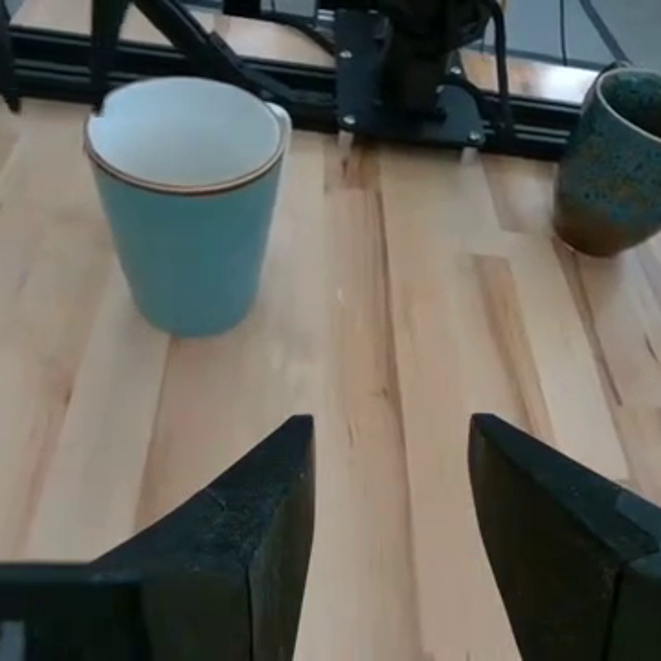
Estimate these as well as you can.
**In the left-right direction, how far is the pale teal mug seen at (186,136) from the fingers in cm? Return JSON. Use signs: + is right.**
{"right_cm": -8.6}

**In the wrist cam view, is the pale teal mug seen at (186,136) up or down from where the gripper points, and by how much in cm? Return JSON. Positive means up.**
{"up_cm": 4.4}

**Forward distance along the tool axis, fingertips to the pale teal mug seen at (186,136) in cm? Return JSON.**
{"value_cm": 20.6}

